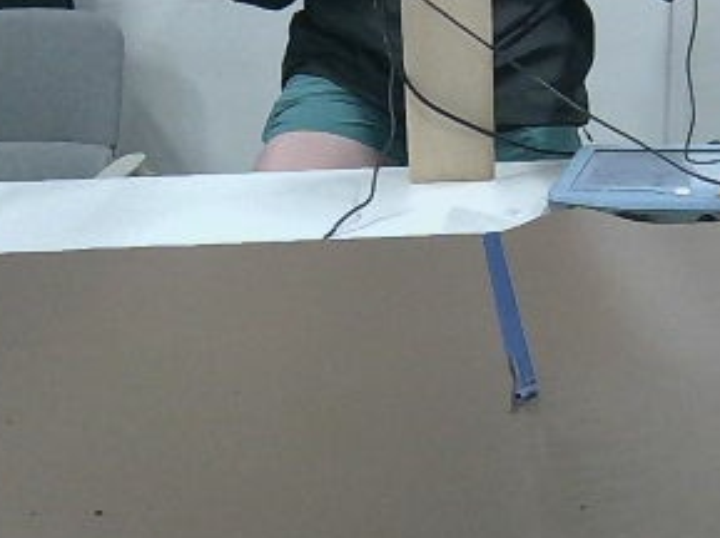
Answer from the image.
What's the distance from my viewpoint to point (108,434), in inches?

~17.2 in

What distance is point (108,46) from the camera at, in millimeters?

~2237 mm

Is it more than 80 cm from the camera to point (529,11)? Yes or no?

Yes

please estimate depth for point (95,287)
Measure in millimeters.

~615 mm

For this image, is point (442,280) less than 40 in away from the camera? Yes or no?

Yes

